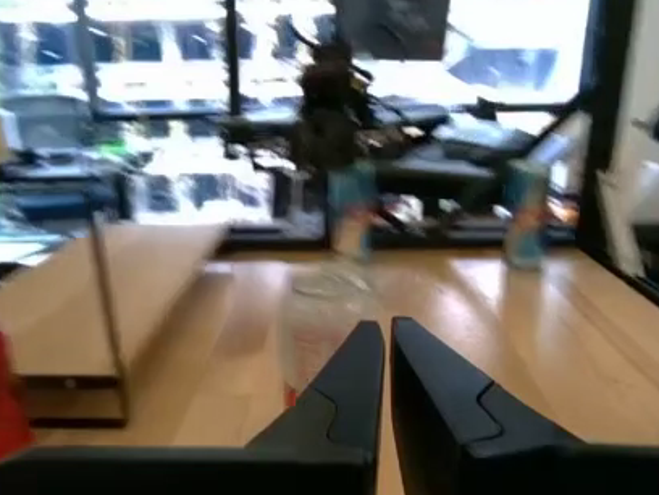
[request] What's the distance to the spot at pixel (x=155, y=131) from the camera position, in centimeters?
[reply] 326.0
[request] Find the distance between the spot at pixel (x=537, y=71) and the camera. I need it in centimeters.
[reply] 336.7
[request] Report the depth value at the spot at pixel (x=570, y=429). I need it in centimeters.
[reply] 37.7
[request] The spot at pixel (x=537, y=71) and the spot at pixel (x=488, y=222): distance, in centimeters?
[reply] 299.5
